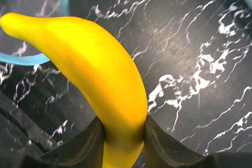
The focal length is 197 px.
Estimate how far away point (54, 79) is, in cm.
30.9
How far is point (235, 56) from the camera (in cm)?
28.5
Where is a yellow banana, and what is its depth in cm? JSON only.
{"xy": [93, 68], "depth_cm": 10.3}
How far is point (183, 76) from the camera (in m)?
0.295
